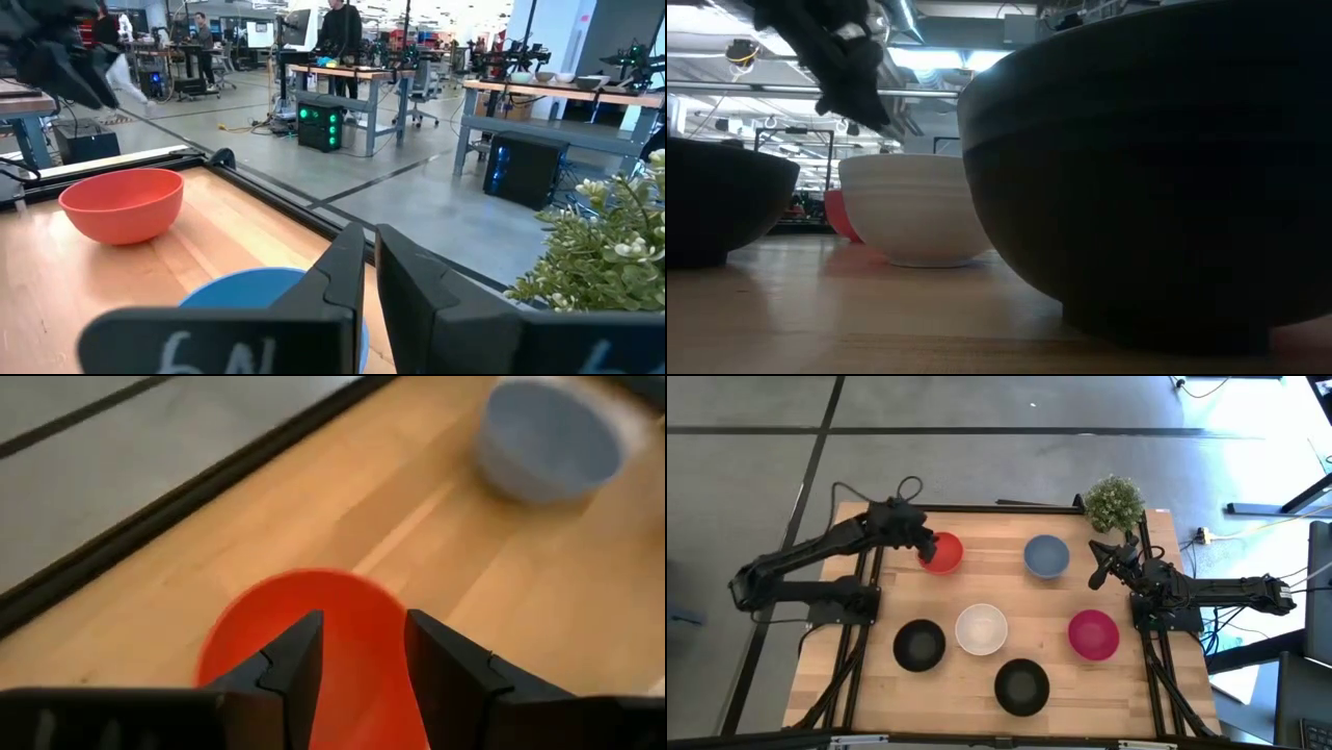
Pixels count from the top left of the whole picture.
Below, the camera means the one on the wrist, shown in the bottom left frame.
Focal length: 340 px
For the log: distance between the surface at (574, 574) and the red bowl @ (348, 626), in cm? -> My estimate is 26.0 centimetres.
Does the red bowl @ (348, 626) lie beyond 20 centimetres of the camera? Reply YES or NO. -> YES
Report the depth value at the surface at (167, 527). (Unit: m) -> It's about 0.308 metres away.
